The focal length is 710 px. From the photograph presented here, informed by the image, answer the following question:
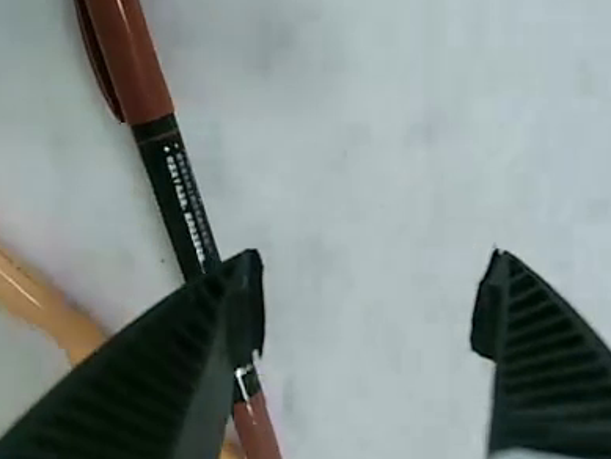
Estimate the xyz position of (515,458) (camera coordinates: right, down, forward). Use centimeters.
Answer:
(2.4, 2.6, 8.4)

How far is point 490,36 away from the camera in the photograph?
183 millimetres

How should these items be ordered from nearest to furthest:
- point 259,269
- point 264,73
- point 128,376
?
point 128,376 → point 259,269 → point 264,73

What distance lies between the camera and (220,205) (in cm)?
19.1

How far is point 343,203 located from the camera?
193mm

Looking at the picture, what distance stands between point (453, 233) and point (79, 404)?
125mm

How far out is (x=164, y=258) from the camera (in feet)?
0.64

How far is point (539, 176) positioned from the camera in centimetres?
19.4

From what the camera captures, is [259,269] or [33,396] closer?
[259,269]

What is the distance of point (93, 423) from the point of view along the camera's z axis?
0.304ft

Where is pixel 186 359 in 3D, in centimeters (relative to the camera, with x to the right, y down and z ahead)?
(-1.7, 1.9, 10.5)

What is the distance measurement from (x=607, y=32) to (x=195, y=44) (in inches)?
4.27

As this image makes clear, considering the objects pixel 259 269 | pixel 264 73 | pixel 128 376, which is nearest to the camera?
pixel 128 376

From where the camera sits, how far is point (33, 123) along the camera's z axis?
0.18m

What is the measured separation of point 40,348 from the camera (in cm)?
19.8

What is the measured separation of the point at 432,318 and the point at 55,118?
11.6cm

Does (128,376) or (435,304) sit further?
(435,304)

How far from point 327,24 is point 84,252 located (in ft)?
0.29

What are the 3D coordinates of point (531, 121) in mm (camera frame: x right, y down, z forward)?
(61, -29, 190)

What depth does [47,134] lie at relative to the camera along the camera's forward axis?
0.18 metres

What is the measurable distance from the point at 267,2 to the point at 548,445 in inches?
5.15

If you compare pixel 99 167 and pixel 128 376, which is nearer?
pixel 128 376

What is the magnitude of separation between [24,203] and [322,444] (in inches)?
4.23
